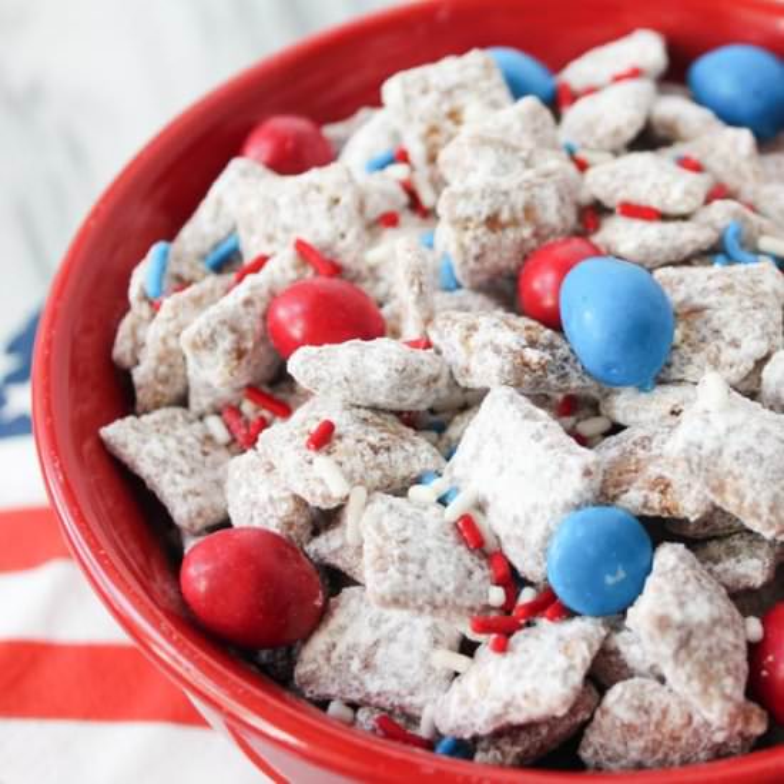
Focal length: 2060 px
What is the depth value of the red candy at pixel (251,588)? A rough figure will do. Answer in a sentence.
That's 10in.
